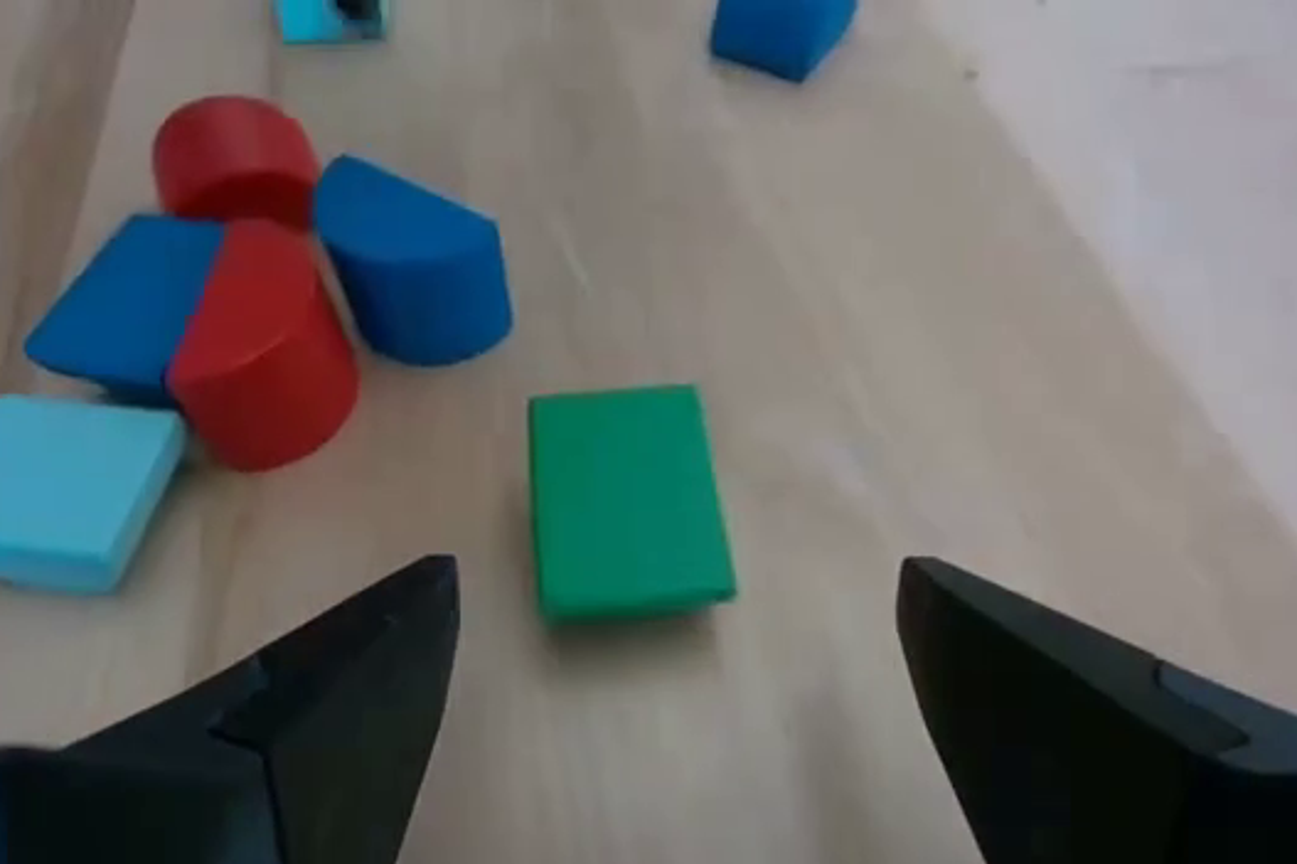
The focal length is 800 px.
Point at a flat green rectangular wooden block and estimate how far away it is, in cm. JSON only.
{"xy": [628, 500], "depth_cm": 12.5}
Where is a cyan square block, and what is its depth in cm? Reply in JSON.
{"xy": [50, 493], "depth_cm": 13.1}
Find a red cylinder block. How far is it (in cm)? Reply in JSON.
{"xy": [264, 345], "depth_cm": 13.4}
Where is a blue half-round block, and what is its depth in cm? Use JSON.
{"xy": [414, 259], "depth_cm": 14.2}
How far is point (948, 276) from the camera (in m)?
0.179
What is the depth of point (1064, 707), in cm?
7.3
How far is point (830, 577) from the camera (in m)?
0.141
